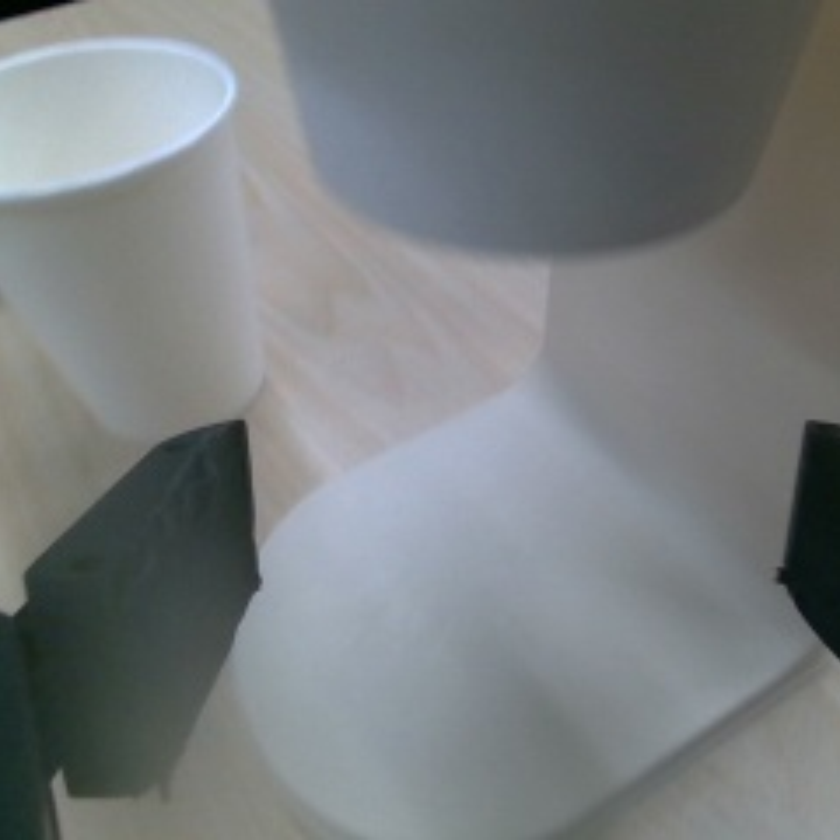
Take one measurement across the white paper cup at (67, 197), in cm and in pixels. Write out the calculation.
Actual size ≈ 9.6 cm
Endpoints: (53, 47), (87, 402)
Size in pixels = √((87 - 53)² + (402 - 47)²) = 357 px
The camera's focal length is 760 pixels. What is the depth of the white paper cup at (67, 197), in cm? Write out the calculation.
Depth = focal length · actual size / size in pixels = 760 · 9.6 / 357 = 20.4 cm
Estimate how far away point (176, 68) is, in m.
0.20
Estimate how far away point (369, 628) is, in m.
0.17
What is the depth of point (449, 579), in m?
0.18
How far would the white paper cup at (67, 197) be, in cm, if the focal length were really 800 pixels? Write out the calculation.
Depth = focal length · actual size / size in pixels = 800 · 9.6 / 357 = 21.5 cm
